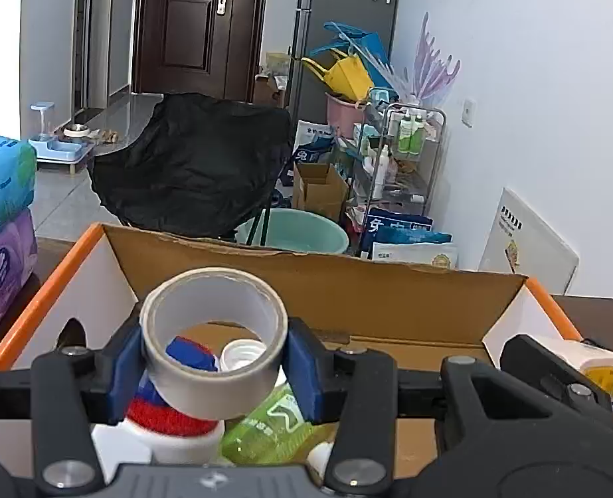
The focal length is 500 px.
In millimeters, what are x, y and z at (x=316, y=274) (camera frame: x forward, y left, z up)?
(348, -7, -18)

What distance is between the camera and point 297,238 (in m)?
1.897

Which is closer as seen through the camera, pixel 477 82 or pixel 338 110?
pixel 477 82

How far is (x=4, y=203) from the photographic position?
29.4cm

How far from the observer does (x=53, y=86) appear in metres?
2.620

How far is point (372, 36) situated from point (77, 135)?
1710 millimetres

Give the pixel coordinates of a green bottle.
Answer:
(271, 424)

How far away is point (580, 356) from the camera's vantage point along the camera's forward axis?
15.1cm

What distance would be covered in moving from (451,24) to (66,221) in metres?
1.832

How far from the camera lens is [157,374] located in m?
0.134

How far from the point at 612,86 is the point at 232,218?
40.44 inches

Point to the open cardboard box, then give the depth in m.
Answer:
(325, 289), 0.353 m

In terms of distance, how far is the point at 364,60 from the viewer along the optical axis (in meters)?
2.342

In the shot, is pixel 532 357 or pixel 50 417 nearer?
pixel 50 417

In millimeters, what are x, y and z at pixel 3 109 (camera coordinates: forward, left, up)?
(2185, 1574, 723)

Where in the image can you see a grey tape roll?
[216, 382]

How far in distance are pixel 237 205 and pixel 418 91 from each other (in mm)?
1176

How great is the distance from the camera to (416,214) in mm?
1967

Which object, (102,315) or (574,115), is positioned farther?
(574,115)

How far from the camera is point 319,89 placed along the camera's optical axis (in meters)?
2.715
